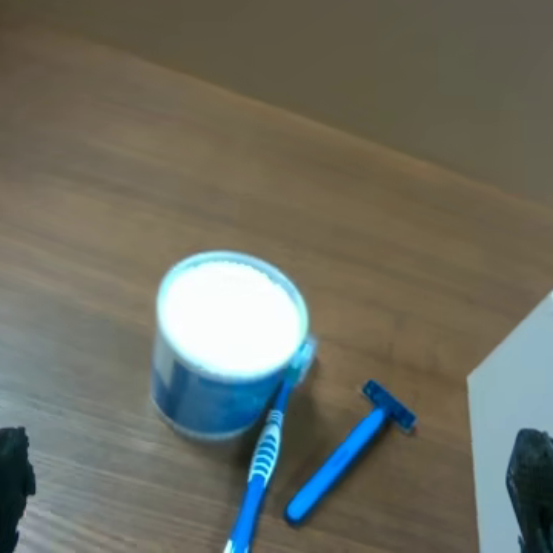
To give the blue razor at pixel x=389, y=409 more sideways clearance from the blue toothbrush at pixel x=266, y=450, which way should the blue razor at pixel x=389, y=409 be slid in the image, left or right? right
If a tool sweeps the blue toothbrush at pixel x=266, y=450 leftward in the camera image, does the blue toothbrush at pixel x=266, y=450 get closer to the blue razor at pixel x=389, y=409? no
